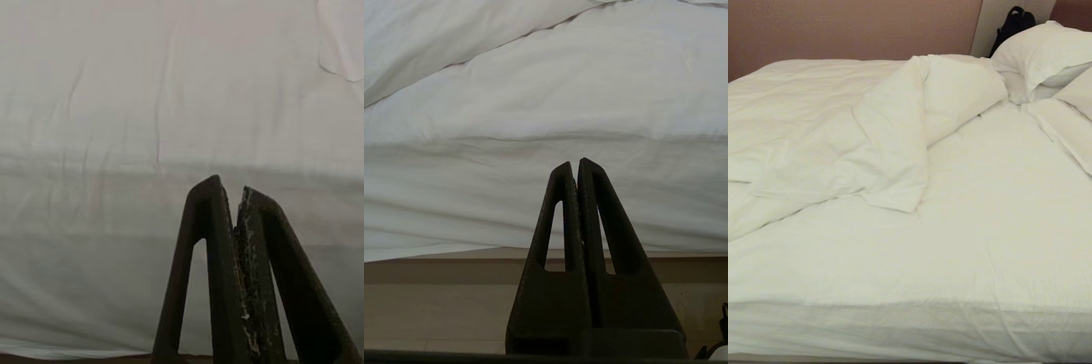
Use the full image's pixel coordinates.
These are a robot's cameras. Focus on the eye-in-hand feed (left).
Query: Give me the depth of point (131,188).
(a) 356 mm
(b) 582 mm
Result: a
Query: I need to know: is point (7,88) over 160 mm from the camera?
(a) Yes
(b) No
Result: a
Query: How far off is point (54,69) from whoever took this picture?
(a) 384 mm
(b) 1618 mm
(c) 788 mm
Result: a
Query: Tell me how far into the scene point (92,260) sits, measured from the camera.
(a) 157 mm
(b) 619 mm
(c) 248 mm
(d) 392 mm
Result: d
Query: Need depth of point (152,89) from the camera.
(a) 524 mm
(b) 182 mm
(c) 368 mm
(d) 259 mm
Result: c
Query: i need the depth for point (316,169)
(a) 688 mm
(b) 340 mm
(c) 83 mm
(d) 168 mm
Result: b
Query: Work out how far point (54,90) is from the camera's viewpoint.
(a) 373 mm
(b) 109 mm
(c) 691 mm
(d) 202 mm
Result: a
